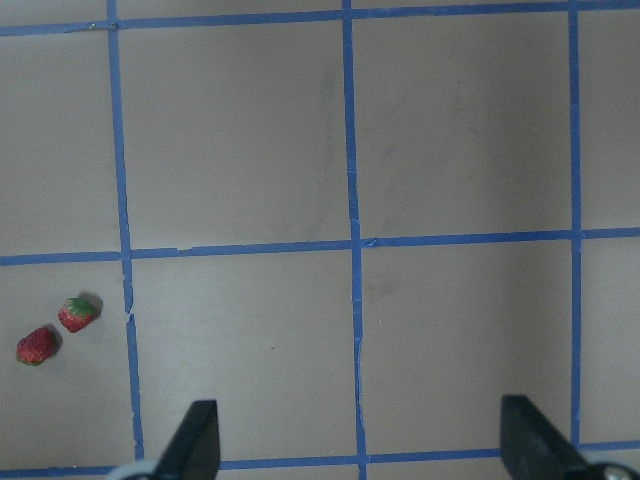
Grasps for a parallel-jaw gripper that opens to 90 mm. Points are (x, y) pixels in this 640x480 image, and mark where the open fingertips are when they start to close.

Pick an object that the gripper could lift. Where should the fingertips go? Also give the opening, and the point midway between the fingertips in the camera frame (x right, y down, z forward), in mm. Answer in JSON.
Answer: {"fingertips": [[27, 322], [53, 368]], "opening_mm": 55, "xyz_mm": [-297, 110, 489]}

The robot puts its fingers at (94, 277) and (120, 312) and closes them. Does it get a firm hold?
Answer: No

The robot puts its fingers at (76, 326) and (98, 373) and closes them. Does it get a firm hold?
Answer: No

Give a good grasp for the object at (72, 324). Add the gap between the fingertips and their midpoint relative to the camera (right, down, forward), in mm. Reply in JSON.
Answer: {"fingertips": [[69, 288], [92, 335]], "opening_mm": 55, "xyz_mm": [-253, 74, 487]}

